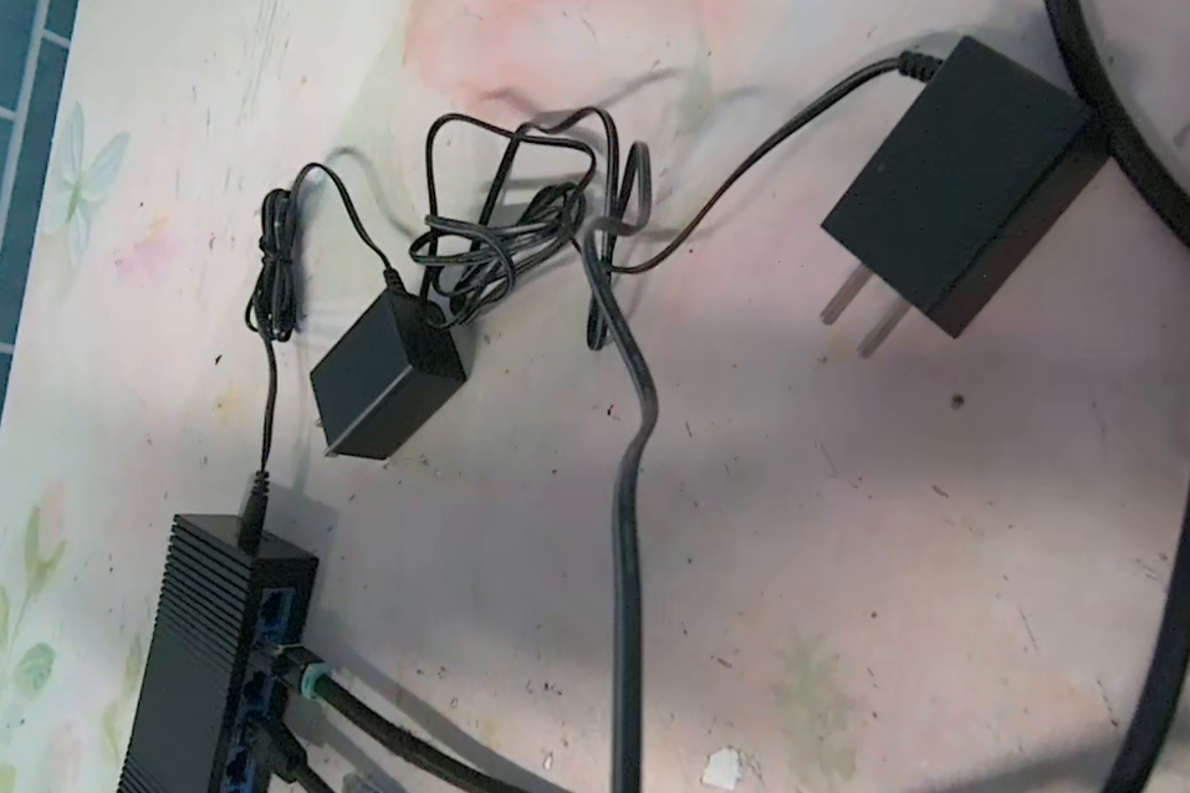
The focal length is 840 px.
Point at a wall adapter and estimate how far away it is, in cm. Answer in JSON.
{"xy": [997, 147], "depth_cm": 17.4}
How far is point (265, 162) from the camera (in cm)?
40.3
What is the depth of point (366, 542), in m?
0.320
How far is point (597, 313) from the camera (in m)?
0.262
